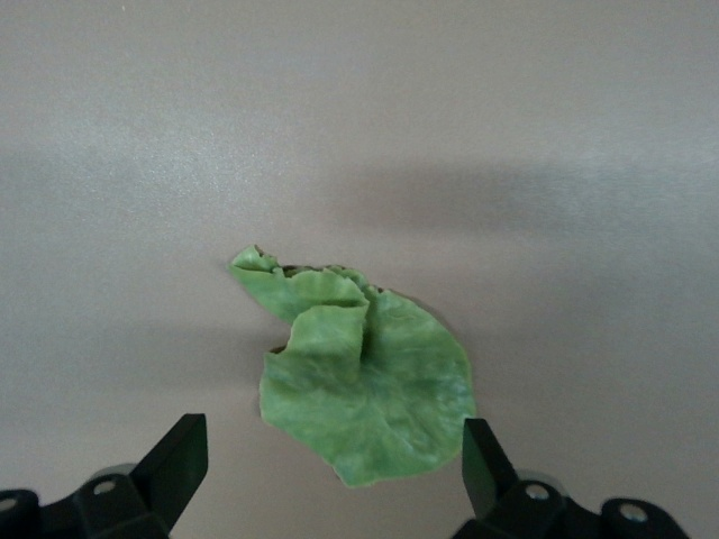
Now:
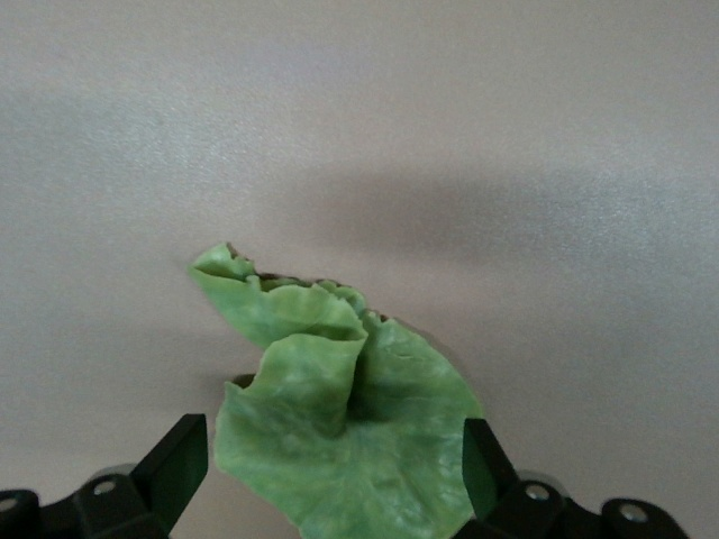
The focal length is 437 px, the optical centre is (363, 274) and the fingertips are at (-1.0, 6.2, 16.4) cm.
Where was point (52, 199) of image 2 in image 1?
[118, 227]
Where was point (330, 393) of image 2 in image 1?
[346, 349]
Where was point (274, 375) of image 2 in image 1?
[302, 340]
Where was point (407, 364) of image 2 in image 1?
[402, 322]
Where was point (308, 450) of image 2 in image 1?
[334, 400]
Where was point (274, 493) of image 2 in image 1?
[311, 437]
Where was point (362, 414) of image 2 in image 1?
[372, 365]
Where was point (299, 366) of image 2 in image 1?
[320, 331]
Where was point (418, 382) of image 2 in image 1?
[413, 336]
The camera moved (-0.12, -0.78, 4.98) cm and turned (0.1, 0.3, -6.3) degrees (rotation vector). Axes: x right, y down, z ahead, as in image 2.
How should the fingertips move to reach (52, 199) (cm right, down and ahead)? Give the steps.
Same point in image 1: (118, 227)
Lens distortion: small
Corrected for the turn = (118, 227) rotated by (-0.1, -0.3, 6.3) degrees = (122, 201)
Parallax in x = 122 − 52 = 70 px
Pixels from centre = 122 − 363 = -241 px
Depth = (focal length × move right − pixels from centre × move ahead) / parallax = (437 × (-0.12) − (-241) × 4.98) / 70 = (-52.44 − (-1200.18)) / 70 = 1147.74 / 70 = 16.4 cm
Right of the camera ≈ -11.8 cm
Down from the camera ≈ -2.9 cm
From the fingertips = (right, down, depth) − fingertips = (-11.8, -2.9, 16.4) − (-1.0, 6.2, 16.4) = (-10.8, -9.1, 0.0) cm
Between the fingers? no
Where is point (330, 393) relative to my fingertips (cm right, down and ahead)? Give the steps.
Same point in image 1: (346, 349)
Lens distortion: small
Corrected for the turn = (346, 349) rotated by (-0.1, -0.3, 6.3) degrees = (336, 347)
Parallax in y = 347 − 393 = -46 px
Pixels from centre = 347 − 274 = 73 px
Depth = (focal length × move down − pixels from centre × move ahead) / parallax = (437 × (-0.78) − 73 × 4.98) / (-46) = (-340.86 − 363.54) / (-46) = -704.4 / (-46) = 15.3 cm
Right of the camera = (x − centre x) × depth / focal length = (330 − 363) × 15.3 / 437 = -1.2 cm
Down from the camera = (y − centre y) × depth / focal length = (393 − 274) × 15.3 / 437 = 4.2 cm
From the fingertips = (right, down, depth) − fingertips = (-1.2, 4.2, 15.3) − (-1.0, 6.2, 16.4) = (-0.2, -2.0, -1.1) cm
Between the fingers? no
